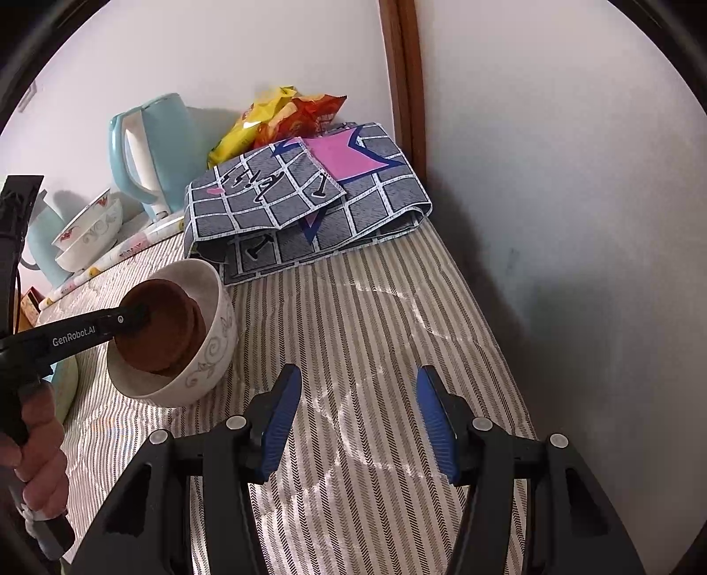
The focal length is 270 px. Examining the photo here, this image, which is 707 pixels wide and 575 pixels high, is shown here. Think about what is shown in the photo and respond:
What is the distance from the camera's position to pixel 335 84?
38.5 cm

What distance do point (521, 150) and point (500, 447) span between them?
0.296 m

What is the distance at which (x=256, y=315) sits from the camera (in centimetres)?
22.4

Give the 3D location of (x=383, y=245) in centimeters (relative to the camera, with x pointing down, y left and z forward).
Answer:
(-5.4, -2.3, 25.7)

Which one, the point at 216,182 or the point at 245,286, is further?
the point at 216,182

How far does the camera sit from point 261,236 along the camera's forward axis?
261 mm

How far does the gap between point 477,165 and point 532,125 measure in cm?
13.7

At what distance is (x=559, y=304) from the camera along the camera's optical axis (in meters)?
0.241

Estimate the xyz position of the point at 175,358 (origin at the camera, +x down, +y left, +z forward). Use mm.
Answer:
(39, 127, 154)

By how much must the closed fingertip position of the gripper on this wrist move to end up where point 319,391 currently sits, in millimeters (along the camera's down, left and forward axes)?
(25, 28, 49)

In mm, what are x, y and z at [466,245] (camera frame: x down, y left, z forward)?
(-98, -186, 439)

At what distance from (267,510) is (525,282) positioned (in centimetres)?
35.6

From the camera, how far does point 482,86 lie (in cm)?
23.2

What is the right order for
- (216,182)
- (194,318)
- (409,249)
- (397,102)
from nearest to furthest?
(194,318), (409,249), (216,182), (397,102)

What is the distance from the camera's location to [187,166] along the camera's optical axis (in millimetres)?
317

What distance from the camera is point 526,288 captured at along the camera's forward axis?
29.9cm

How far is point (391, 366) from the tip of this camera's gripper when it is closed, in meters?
0.060

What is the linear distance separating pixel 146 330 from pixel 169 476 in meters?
0.151

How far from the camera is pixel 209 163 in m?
0.348

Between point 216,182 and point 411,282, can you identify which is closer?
point 411,282

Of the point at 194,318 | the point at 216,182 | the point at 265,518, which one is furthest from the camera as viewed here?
the point at 216,182

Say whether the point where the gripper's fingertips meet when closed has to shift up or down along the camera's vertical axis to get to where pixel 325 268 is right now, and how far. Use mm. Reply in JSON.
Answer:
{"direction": "up", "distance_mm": 67}

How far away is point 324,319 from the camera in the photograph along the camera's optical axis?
0.213m

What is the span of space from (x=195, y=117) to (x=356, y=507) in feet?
1.990

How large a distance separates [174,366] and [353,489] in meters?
0.144

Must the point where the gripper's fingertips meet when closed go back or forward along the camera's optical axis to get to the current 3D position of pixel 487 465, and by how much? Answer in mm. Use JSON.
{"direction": "back", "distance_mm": 72}

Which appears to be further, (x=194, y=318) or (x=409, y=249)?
(x=409, y=249)
